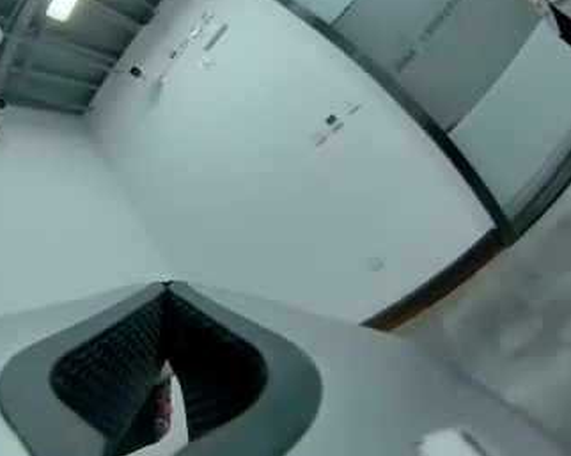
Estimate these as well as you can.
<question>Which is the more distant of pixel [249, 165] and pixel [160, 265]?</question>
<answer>pixel [160, 265]</answer>
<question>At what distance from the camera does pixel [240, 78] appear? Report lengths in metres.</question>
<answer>1.86</answer>
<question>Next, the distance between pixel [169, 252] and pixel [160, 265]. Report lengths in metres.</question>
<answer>0.14</answer>
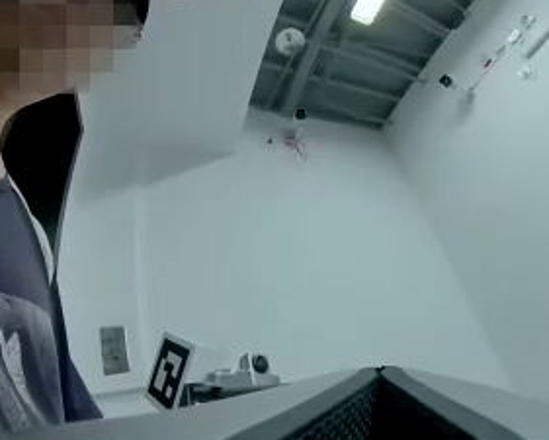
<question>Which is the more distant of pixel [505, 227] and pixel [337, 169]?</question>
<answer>pixel [337, 169]</answer>
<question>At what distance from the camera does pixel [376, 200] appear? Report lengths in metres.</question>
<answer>2.46</answer>
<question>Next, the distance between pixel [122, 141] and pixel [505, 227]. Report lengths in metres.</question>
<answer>2.68</answer>
